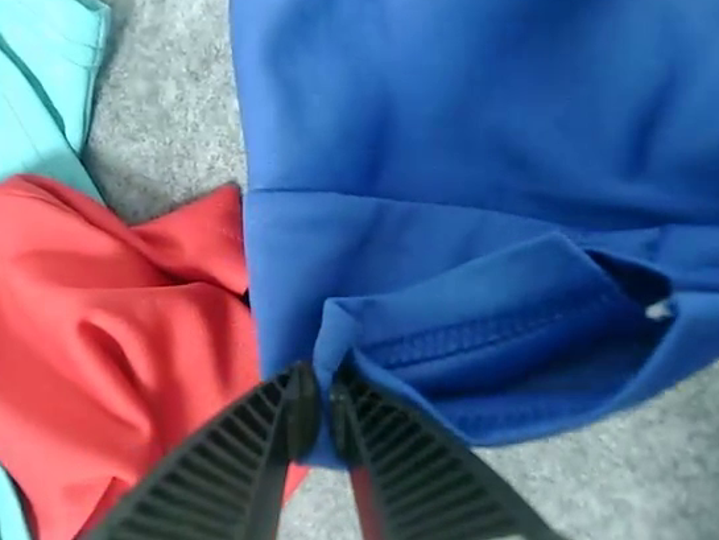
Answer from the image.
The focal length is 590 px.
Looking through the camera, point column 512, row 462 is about 176 mm away.
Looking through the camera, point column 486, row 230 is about 169 mm away.
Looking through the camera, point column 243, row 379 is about 169 mm away.
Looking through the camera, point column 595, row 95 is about 161 mm away.
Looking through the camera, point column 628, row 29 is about 156 mm away.
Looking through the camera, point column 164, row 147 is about 203 mm away.
